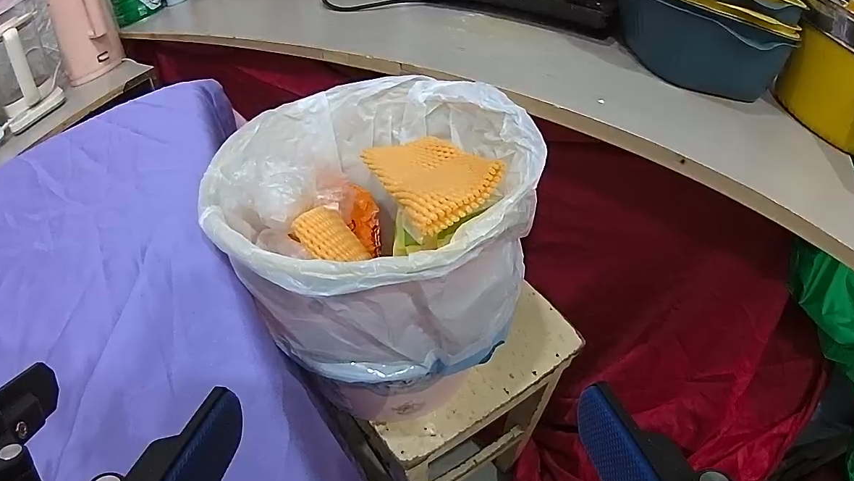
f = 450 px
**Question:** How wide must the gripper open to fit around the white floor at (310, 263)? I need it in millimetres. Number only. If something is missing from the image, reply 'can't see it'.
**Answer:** can't see it

**Question:** Would a 100 mm slot accommodate the lined trash bin at (380, 291) widthwise? If something is missing from the image, reply 'can't see it'.
**Answer:** No

